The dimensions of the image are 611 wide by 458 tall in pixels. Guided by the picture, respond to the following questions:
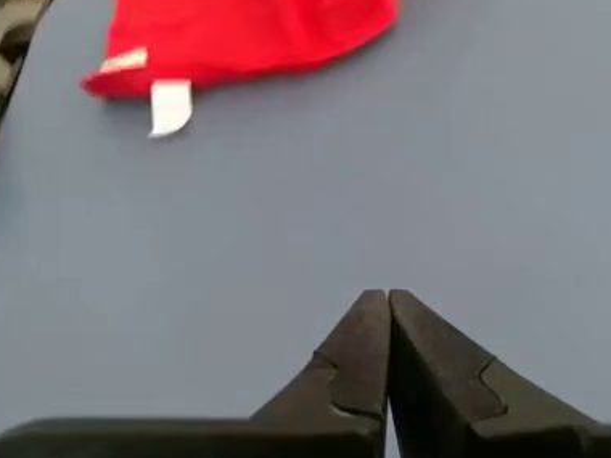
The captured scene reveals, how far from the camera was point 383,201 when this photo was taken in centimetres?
29.5

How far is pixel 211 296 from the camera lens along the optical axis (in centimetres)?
29.3

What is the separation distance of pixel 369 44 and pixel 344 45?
0.019 metres

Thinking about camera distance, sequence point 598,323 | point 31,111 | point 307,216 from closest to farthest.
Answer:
1. point 598,323
2. point 307,216
3. point 31,111

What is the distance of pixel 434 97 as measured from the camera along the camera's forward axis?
1.057 feet

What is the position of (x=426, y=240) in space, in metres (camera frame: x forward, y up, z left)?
(0.277, -0.006, -0.066)

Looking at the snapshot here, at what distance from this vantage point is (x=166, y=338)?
0.944 feet

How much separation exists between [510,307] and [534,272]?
0.023m

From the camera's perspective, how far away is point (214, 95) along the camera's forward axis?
0.366m

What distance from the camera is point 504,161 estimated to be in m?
0.289

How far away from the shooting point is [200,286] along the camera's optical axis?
298 millimetres

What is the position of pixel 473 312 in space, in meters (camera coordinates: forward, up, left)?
(0.254, -0.041, -0.084)

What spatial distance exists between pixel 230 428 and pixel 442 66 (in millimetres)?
334

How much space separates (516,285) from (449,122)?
0.110 metres

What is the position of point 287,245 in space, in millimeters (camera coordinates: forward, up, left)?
(297, -9, 10)

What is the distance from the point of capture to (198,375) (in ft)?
0.896

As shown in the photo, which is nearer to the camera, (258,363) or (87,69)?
(258,363)

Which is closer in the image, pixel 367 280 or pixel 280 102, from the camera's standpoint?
pixel 367 280

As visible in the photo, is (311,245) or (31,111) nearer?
(311,245)

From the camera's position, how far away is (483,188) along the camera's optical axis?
0.284 metres

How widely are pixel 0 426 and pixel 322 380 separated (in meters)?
0.285

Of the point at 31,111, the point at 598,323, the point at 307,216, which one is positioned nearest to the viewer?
the point at 598,323

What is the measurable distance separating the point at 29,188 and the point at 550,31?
363mm
